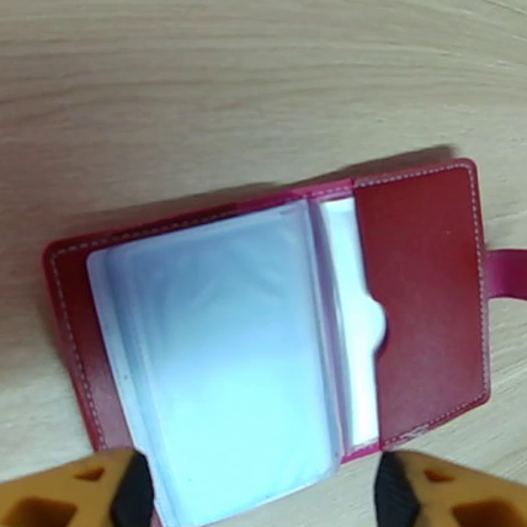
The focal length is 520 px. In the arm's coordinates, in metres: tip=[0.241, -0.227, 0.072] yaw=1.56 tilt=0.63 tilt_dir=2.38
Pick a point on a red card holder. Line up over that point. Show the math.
Red card holder: pixel (432, 276)
Where the gripper would land: (175, 385)
Gap right in the picture ≈ 0.096 m
Gap up in the picture ≈ 0.025 m
Picture right, in the arm's axes = (cos(yaw), sin(yaw)) = (cos(1.56), sin(1.56)) = (0.011, 1.000)
Picture up, in the arm's axes = (-sin(yaw), cos(yaw)) = (-1.000, 0.011)
Move = gap right · picture right + gap up · picture up = 0.096 · (0.011, 1.000) + 0.025 · (-1.000, 0.011) = (-0.024, 0.096) m
New position = tip + move = (0.241, -0.227) + (-0.024, 0.096) = (0.217, -0.131) m
Length of the move = √((-0.024)² + 0.096²) = 0.099 m
Already lined up (within 0.02 m)? 0.099 ≥ 0.02, so no
